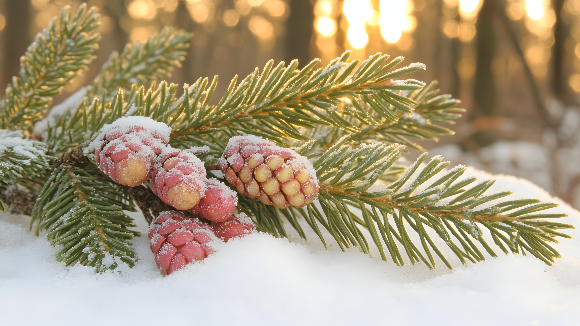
Before I do anything, I need to know how wide the small fir sprig seen at (85, 214) is. Report lengths in cm. Number only.

5.5

From the camera's point of view, which is nearer: the spruce branch seen at (344, 158) or the snow-covered pine cone seen at (269, 171)?

snow-covered pine cone

Length of the snow-covered pine cone seen at (269, 171), in cm? Number only.

4.4

Determine whether the spruce branch seen at (344, 158) is narrower than 20 cm. Yes or no?

yes

Planning a pinch grasp on the snow-covered pine cone seen at (269, 171): how wide is it, in cm? Number only.

2.5

How much distance separates the camera from the small fir sprig seen at (85, 214), in cm? Number only.

17.9

Measure how far the small fir sprig seen at (85, 214) and the snow-covered pine cone seen at (269, 171) are from each other. Report lengths in cm. Number only.

8.8

